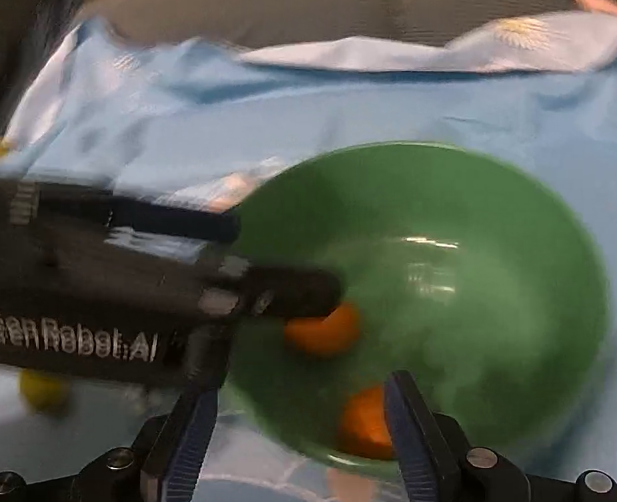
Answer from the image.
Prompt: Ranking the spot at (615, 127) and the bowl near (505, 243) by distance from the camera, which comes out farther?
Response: The spot at (615, 127).

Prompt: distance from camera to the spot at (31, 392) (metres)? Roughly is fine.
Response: Approximately 0.22 m.

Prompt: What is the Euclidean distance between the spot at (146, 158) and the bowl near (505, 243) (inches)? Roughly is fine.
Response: Approximately 16 in.

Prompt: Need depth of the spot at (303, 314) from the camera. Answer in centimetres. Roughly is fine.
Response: Approximately 13 cm.

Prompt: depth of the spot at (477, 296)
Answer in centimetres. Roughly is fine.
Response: Approximately 24 cm.

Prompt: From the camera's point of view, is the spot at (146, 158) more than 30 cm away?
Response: Yes.

